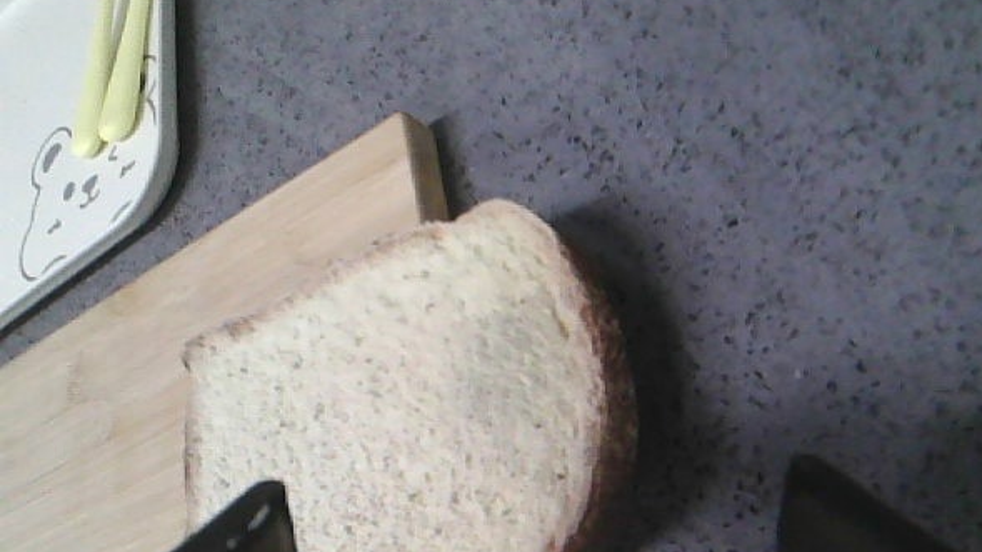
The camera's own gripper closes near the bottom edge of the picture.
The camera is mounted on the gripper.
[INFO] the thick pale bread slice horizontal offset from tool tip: left: 0.026 metres
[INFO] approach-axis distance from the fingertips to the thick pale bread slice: 0.083 metres
